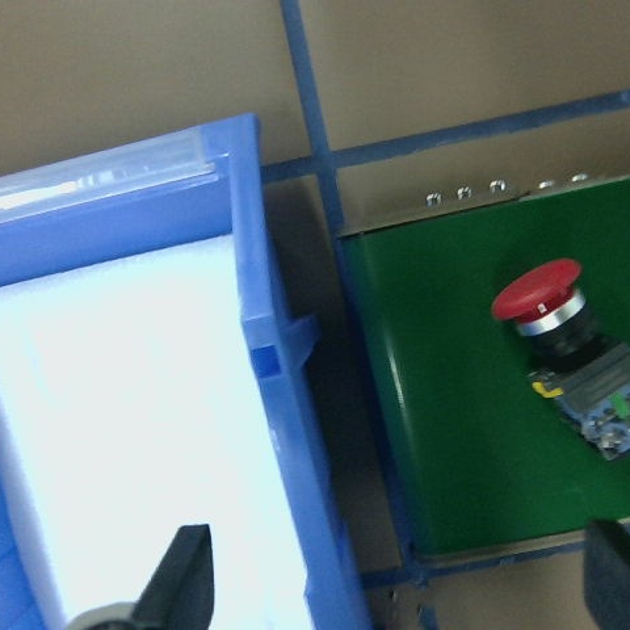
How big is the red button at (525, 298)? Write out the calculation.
Actual size ≈ 4.0 cm
Endpoints: (495, 316), (581, 267)
Size in pixels = √((581 - 495)² + (316 - 267)²) = 99 px
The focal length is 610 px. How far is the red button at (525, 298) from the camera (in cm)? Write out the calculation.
Depth = focal length × actual size / size in pixels = 610 × 4.0 / 99 = 24.6 cm
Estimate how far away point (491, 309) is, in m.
0.264
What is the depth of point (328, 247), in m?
0.330
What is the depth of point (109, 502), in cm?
31.9
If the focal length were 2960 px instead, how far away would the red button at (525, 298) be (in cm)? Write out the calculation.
Depth = focal length × actual size / size in pixels = 2960 × 4.0 / 99 = 119.6 cm
